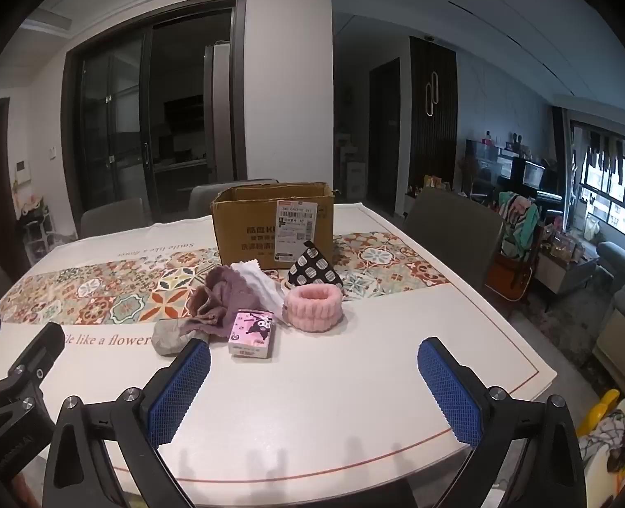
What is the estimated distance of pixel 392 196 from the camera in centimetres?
304.6

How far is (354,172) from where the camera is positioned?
3.646m

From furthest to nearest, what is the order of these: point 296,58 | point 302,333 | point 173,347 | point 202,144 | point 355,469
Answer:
point 202,144
point 296,58
point 302,333
point 173,347
point 355,469

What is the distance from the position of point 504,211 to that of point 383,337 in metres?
1.290

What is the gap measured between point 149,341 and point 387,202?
10.597 feet

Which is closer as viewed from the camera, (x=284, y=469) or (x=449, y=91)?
(x=284, y=469)

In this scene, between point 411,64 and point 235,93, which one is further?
point 411,64

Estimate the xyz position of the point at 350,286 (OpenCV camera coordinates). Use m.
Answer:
(0.069, 0.059, 0.452)

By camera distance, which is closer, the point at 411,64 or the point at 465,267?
the point at 465,267

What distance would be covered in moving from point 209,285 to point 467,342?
41.3 centimetres

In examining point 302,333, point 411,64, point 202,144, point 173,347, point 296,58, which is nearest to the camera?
point 173,347

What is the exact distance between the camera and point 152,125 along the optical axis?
9.350 ft

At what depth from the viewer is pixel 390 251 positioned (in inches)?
22.80

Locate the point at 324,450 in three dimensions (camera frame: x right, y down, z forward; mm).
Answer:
(12, 190, 192)

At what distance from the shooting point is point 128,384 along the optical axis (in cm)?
23.7

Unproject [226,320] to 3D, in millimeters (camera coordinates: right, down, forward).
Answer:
(-128, 97, 350)

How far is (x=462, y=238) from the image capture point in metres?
0.554

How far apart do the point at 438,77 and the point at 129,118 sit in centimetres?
297.2

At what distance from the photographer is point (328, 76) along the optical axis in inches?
53.70

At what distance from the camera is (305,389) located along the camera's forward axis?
26.2 cm

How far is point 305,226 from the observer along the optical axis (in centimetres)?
46.5

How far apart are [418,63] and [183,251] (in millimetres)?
2871

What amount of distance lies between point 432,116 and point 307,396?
114.81 inches
